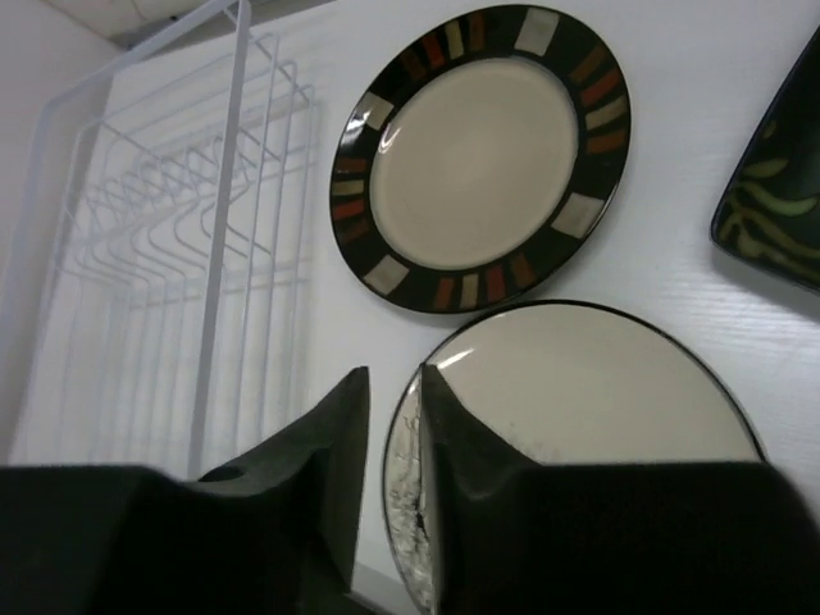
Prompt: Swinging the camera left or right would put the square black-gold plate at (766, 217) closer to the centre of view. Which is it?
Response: Right.

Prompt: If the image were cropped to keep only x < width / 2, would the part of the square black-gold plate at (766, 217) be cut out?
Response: Yes.

